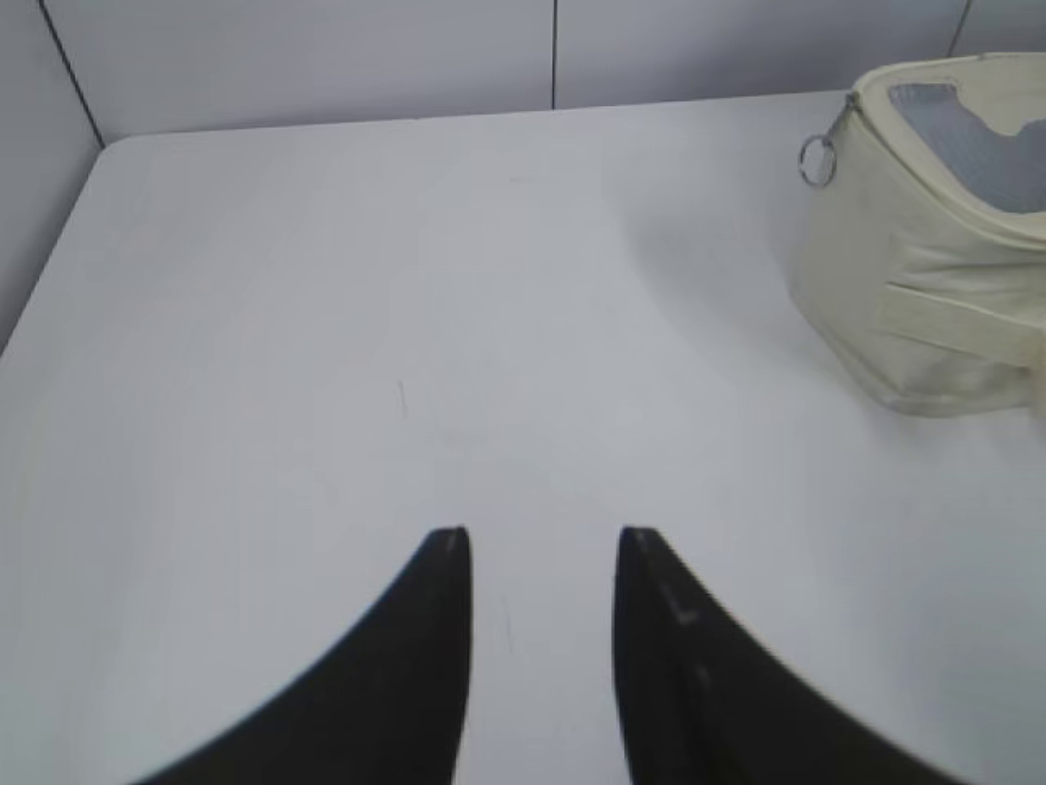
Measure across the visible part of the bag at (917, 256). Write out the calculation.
Physical span ≈ 19.2 cm
Edges: (917, 62), (917, 414)
Apparent span = 414 - 62 = 352 px
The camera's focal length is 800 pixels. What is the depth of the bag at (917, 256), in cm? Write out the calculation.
Distance from the camera = focal length × physical span / apparent span = 800 × 19.2 / 352 = 43.6 cm
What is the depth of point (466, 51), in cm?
66.5
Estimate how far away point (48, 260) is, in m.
0.548
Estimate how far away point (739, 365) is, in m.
0.477
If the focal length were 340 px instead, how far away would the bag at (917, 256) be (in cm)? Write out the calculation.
Distance from the camera = focal length × physical span / apparent span = 340 × 19.2 / 352 = 18.5 cm
